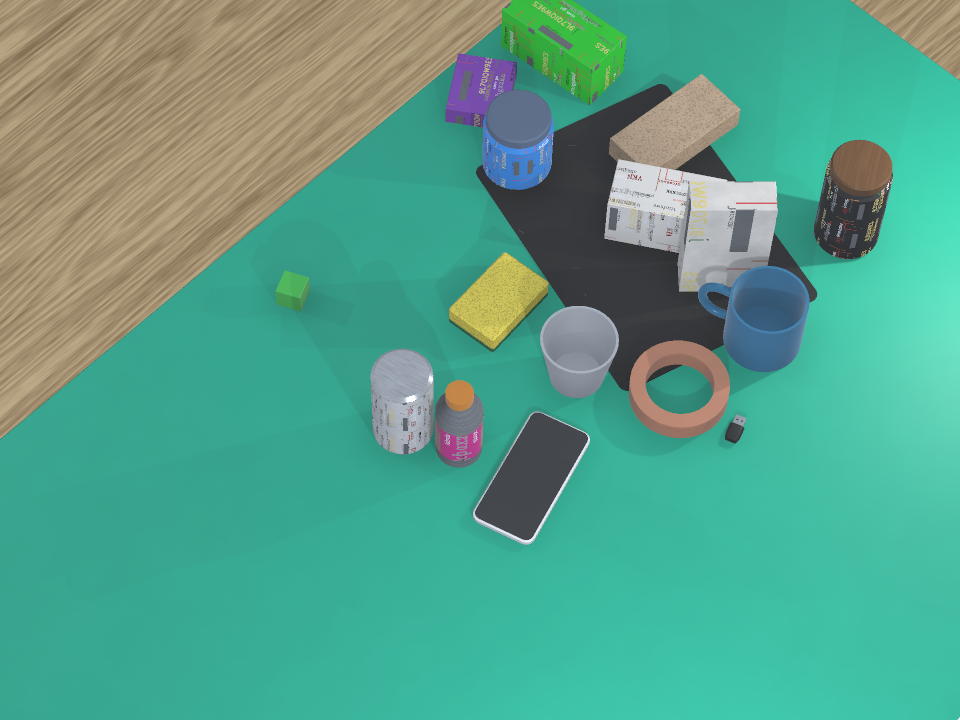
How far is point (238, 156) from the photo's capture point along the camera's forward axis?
4.171m

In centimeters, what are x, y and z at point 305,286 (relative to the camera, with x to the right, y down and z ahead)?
(-19.4, -8.2, 306.0)

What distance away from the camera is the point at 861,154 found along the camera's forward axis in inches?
118.87

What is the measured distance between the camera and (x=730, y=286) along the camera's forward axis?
3.084 meters

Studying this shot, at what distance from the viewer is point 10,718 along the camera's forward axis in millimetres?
2826

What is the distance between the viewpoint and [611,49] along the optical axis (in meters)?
3.175

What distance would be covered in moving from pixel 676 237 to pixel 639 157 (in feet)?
0.374

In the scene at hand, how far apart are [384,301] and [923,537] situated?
25.60 inches

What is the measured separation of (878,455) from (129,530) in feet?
2.667

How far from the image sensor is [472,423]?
9.537 feet

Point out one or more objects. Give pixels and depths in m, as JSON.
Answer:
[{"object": "box", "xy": [725, 231], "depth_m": 2.986}]

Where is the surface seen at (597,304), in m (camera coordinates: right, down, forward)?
(0.132, -0.062, 3.083)

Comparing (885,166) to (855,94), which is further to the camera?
(855,94)

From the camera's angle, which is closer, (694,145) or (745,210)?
(745,210)

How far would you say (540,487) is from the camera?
9.705ft

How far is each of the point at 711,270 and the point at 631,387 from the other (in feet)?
0.548

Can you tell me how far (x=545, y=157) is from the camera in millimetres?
3122

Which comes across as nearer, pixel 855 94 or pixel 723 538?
pixel 723 538
